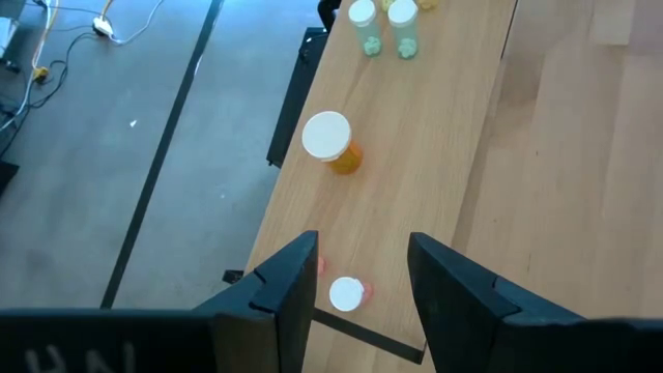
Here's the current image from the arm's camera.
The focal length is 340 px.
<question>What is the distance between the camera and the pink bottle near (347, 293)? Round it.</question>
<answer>27cm.</answer>
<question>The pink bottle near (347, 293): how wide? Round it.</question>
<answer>3cm.</answer>
